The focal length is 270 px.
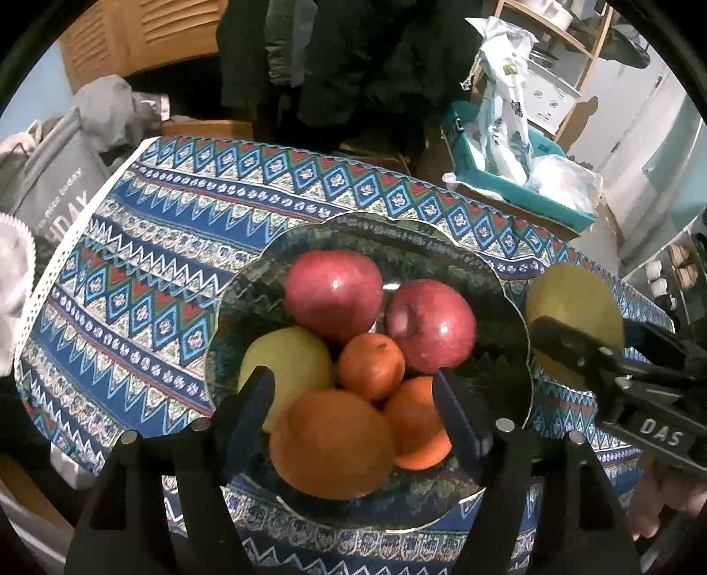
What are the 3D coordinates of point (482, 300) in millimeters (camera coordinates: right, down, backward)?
(114, 2, -217)

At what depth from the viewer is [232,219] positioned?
260 millimetres

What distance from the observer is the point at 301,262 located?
0.185 meters

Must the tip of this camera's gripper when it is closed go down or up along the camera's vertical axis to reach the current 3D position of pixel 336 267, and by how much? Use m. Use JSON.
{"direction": "up", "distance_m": 0.055}

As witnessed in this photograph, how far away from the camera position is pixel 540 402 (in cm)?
19.2

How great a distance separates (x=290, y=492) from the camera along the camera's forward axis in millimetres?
137

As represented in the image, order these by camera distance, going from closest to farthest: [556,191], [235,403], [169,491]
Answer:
[235,403] → [169,491] → [556,191]

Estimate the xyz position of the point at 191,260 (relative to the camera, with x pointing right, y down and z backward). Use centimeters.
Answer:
(-16.2, -3.8, -23.9)

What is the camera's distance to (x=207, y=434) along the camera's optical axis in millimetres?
66

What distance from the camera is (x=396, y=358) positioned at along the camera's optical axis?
171 mm

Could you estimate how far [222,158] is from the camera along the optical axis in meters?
0.278

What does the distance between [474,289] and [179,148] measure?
15.74 inches

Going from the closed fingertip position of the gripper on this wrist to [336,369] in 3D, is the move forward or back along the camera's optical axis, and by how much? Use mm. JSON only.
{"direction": "forward", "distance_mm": 50}

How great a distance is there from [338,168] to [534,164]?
0.413m

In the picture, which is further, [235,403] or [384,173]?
[384,173]

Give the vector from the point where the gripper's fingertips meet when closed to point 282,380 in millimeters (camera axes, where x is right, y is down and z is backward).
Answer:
(-40, 13, -18)

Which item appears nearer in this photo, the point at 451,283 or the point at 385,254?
the point at 451,283

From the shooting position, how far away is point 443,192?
29.2 cm

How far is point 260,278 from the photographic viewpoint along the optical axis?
0.656 ft

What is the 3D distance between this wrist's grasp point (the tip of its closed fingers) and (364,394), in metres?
0.046

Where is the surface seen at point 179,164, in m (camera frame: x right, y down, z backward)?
(-0.225, -0.175, -0.270)

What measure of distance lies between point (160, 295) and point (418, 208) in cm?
28.6

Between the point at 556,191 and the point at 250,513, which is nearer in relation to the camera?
the point at 250,513

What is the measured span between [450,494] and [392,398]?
4.53 inches

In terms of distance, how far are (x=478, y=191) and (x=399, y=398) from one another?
1.251 feet

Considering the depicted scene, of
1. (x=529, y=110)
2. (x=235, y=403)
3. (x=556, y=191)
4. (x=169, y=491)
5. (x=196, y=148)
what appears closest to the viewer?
(x=235, y=403)

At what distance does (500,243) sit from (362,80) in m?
0.370
